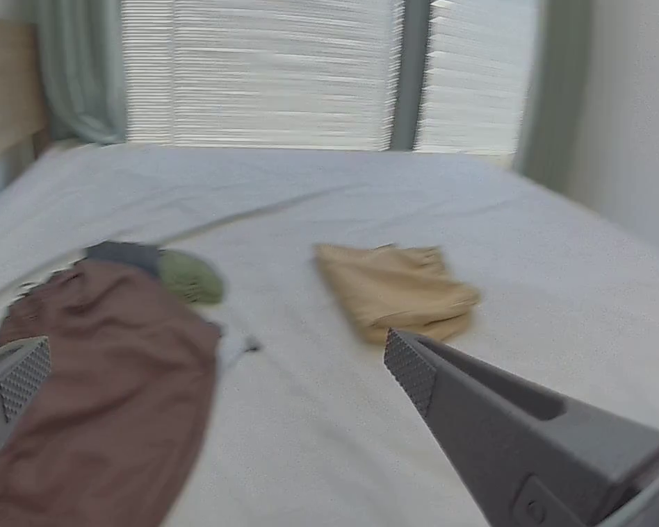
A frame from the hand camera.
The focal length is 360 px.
Question: Please compute the straight-line distance between the spot at [209, 364] and the spot at [405, 103]. In centimeters, please. Digits only.
Answer: 158.7

Question: What's the z-distance of the spot at [279, 144] from the camera? In centimeters, please. Digits only.
Answer: 159.4

Question: Need depth of the spot at [293, 425] from the camera. In centimeters, please. Digits only.
Answer: 43.4

Question: Need the closer of the spot at [405, 103] and the spot at [27, 113] to the camera.
Answer: spot at [27, 113]

Question: What's the camera's distance to the spot at [343, 425]? In centimeters, please. Digits only.
Answer: 44.8

